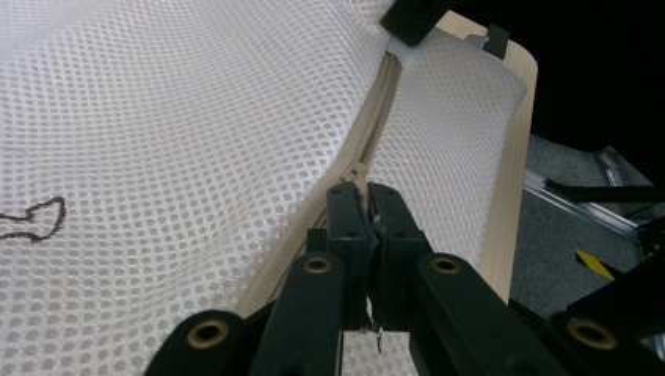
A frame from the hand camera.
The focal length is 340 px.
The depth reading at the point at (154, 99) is 181 millimetres.
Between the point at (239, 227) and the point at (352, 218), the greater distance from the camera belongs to the point at (239, 227).
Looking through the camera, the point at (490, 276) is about 178 millimetres away.
